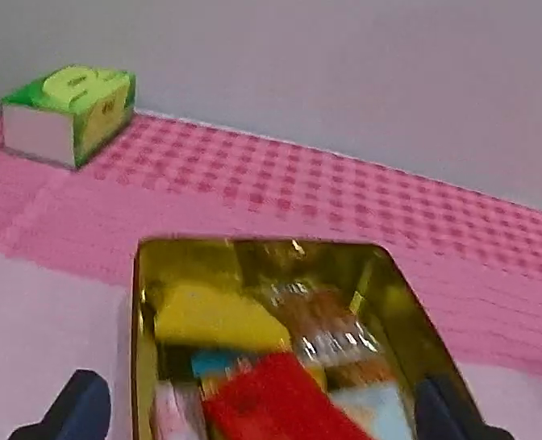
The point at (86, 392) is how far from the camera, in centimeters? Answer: 10 centimeters
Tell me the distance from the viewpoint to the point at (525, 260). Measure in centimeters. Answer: 48 centimeters
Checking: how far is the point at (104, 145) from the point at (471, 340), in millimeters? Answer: 412 millimeters
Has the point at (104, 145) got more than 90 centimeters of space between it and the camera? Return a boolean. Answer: false
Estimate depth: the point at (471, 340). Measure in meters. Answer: 0.36 meters
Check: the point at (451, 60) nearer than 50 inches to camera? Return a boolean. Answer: true
